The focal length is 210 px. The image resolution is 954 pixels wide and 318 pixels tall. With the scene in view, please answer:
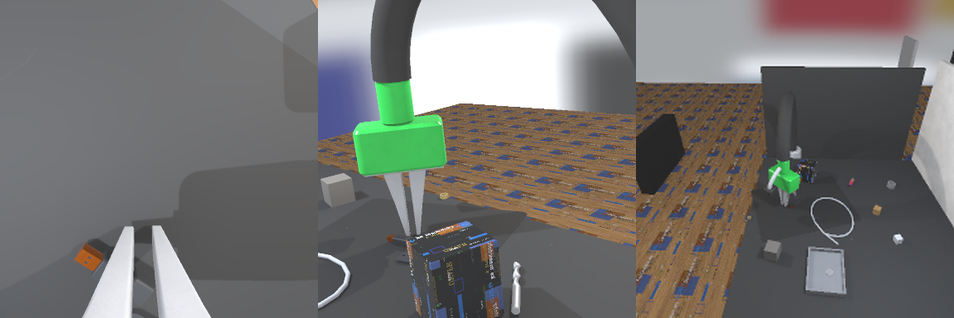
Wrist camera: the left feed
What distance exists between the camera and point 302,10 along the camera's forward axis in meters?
0.103

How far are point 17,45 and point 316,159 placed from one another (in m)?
0.157

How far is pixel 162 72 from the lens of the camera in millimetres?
102

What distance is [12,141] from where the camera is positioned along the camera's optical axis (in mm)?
102

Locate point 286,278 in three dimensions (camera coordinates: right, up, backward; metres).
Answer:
(0.073, -0.070, -0.133)

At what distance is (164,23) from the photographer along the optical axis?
98 mm

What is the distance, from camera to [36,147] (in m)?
0.103

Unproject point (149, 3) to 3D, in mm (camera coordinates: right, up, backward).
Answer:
(-5, 69, -95)

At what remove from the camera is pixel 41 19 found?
9.2 centimetres

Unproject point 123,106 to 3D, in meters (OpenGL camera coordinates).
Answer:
(-0.018, 0.026, -0.103)

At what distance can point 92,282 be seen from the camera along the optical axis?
0.123 metres

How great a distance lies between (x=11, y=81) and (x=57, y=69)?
2.3cm

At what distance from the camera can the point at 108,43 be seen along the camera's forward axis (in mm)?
97

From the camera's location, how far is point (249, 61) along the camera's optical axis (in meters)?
0.105
